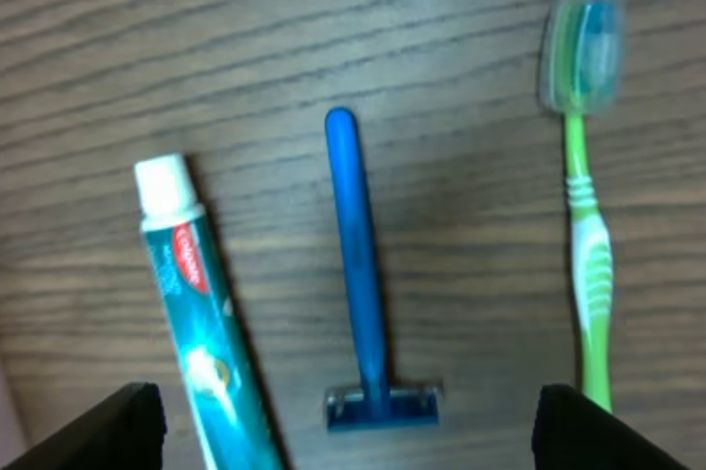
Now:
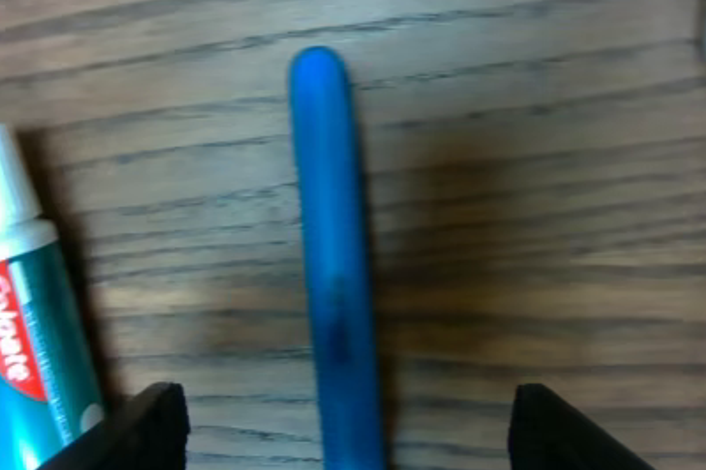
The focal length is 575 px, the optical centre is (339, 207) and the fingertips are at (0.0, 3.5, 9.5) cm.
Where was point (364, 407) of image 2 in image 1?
[371, 292]
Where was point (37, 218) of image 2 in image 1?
[196, 202]
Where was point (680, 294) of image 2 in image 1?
[539, 228]
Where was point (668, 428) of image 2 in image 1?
[539, 303]
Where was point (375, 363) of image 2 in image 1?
[376, 270]
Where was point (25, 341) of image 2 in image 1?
[197, 263]
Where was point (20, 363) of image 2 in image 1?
[195, 274]
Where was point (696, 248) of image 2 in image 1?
[546, 203]
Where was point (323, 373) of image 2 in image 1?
[349, 275]
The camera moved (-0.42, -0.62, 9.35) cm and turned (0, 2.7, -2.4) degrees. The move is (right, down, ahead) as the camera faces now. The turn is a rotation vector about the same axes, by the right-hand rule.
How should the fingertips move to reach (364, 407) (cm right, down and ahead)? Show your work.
In image 1: (371, 292)
Lens distortion: small
Without the rotation = (371, 292) rotated by (0, -2.7, 2.4) degrees = (340, 293)
Shift in y = 293 - 407 = -114 px
Pixels from centre = 293 - 207 = 86 px
Depth = (focal length × move down - pixels from centre × move ahead) / shift = (575 × (-0.62) - 86 × 9.35) / (-114) = (-356.5 - 804.1) / (-114) = -1160.6 / (-114) = 10.2 cm
Right of the camera = (x - centre x) × depth / focal length = (364 - 339) × 10.2 / 575 = 0.4 cm
Down from the camera = (y - centre y) × depth / focal length = (407 - 207) × 10.2 / 575 = 3.5 cm
From the fingertips = (right, down, depth) - fingertips = (0.4, 3.5, 10.2) - (0.0, 3.5, 9.5) = (0.4, 0.0, 0.7) cm
Between the fingers? maybe
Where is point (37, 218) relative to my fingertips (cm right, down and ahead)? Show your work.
In image 1: (196, 202)
Lens distortion: small
Without the rotation = (196, 202) rotated by (0, -2.7, 2.4) degrees = (167, 195)
Shift in x = 167 - 37 = 130 px
Pixels from centre = 167 - 339 = -172 px
Depth = (focal length × move right - pixels from centre × move ahead) / shift = (575 × (-0.42) - (-172) × 9.35) / 130 = (-241.5 - (-1608.2)) / 130 = 1366.7 / 130 = 10.5 cm
Right of the camera = (x - centre x) × depth / focal length = (37 - 339) × 10.5 / 575 = -5.5 cm
Down from the camera = (y - centre y) × depth / focal length = (218 - 207) × 10.5 / 575 = 0.2 cm
From the fingertips = (right, down, depth) - fingertips = (-5.5, 0.2, 10.5) - (0.0, 3.5, 9.5) = (-5.5, -3.3, 1.0) cm
Between the fingers? no
